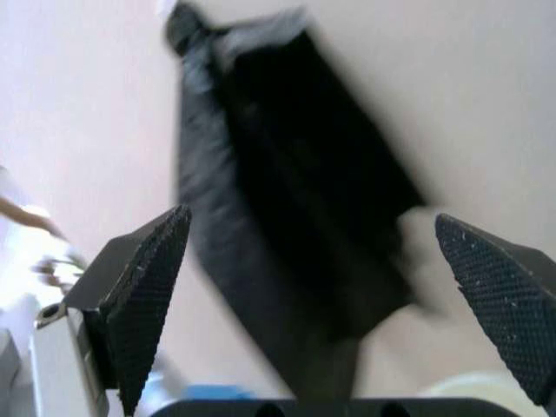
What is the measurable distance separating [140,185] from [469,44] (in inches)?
23.13

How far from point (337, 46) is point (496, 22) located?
180 mm

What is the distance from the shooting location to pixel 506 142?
0.354m

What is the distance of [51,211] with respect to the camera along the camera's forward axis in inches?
28.03

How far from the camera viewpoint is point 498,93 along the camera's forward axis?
34.0 centimetres

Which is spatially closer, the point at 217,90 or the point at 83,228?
the point at 217,90

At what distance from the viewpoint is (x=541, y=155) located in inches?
13.68

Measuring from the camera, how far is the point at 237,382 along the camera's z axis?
0.716 metres

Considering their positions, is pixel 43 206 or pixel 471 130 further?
pixel 43 206

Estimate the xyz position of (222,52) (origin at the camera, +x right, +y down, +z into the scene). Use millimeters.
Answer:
(-73, -164, 389)

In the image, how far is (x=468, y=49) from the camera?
1.103 ft

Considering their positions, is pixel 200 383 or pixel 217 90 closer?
pixel 217 90

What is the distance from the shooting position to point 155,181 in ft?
1.880

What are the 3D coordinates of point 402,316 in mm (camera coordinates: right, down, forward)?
(223, 141, 494)

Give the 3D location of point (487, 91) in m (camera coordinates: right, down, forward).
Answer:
(0.261, -0.109, 0.344)

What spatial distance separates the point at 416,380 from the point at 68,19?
0.815 metres

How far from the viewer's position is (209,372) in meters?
0.741

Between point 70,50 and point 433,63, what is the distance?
0.619 metres

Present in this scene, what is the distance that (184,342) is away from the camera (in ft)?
2.408

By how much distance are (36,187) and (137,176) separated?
329mm

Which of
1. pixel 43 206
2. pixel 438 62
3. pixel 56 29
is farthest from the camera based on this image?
pixel 43 206

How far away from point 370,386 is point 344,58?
473 mm

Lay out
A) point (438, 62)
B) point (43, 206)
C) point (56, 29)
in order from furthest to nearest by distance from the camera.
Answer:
point (43, 206), point (56, 29), point (438, 62)
